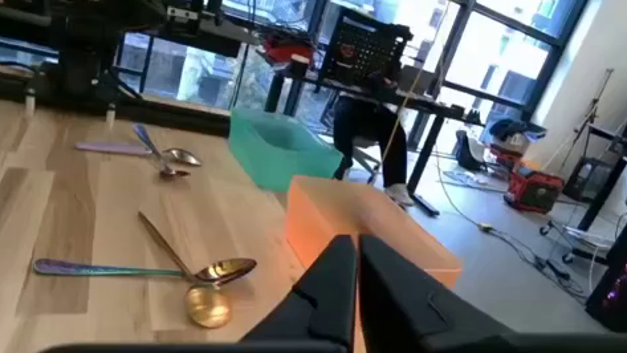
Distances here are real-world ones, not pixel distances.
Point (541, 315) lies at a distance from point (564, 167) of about 3.29 m.
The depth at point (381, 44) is 2.54 m.
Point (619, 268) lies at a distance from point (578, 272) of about 0.61 m.
